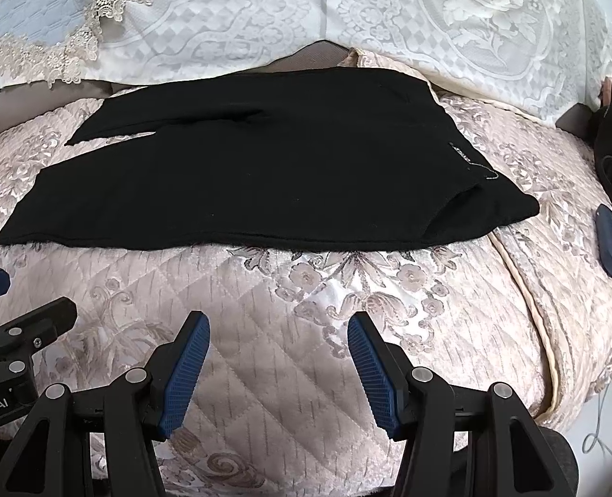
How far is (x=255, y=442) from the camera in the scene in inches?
5.33

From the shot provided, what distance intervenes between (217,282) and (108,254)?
0.10m

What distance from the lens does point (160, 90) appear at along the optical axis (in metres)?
0.40

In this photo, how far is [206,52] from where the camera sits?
0.43m

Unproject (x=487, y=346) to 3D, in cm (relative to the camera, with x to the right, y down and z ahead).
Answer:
(13.2, 7.0, 17.3)

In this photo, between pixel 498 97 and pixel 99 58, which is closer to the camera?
pixel 99 58

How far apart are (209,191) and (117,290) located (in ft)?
0.37

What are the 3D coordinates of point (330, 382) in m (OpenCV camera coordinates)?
(0.015, 0.078, 0.158)

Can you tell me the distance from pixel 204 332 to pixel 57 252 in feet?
0.67

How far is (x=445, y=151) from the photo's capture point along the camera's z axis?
0.28 metres

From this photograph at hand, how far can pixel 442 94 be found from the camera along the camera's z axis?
52.4cm

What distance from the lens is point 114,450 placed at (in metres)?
0.04

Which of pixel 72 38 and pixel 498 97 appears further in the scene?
pixel 498 97

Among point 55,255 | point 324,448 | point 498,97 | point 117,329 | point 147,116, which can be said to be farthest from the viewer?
point 498,97

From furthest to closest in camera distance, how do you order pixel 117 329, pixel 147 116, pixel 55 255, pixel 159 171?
pixel 147 116
pixel 159 171
pixel 55 255
pixel 117 329

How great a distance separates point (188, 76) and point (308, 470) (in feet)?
1.98

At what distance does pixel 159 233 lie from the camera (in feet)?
0.69

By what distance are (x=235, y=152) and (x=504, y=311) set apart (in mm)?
282

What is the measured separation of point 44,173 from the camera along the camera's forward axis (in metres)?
0.28

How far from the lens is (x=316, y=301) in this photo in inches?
7.45

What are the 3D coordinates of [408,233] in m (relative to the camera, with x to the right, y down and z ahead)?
(0.078, -0.011, 0.214)

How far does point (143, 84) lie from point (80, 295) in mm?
494

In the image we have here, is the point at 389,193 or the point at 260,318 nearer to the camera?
the point at 260,318
